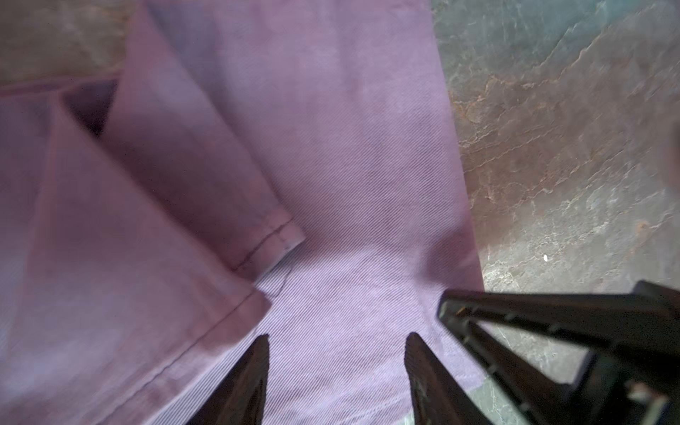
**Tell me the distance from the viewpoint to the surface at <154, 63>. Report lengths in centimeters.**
11.6 cm

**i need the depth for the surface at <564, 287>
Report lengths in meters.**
0.216 m

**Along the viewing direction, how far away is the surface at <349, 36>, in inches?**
5.6 in

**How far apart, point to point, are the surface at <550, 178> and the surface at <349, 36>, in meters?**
0.200 m

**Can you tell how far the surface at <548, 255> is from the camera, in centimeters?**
20.9 cm

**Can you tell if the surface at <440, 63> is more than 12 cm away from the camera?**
yes

